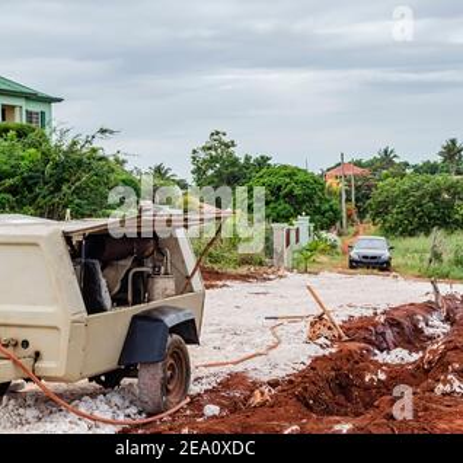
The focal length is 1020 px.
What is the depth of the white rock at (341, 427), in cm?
806.2
